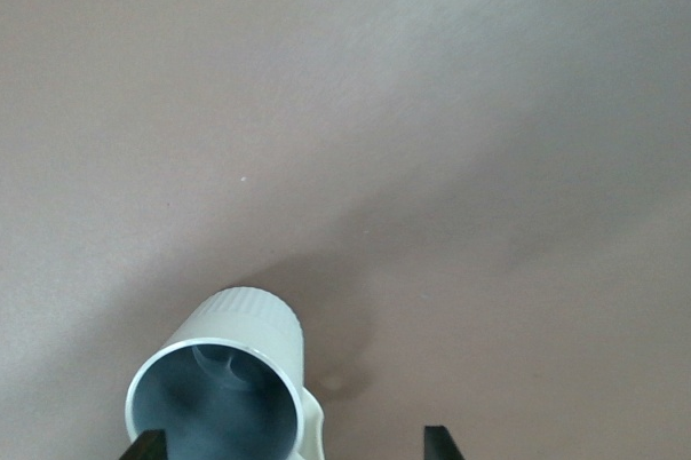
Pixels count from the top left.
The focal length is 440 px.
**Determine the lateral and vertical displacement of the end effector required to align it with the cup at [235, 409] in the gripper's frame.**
left 0.040 m and down 0.025 m

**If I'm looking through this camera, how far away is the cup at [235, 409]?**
0.246 m

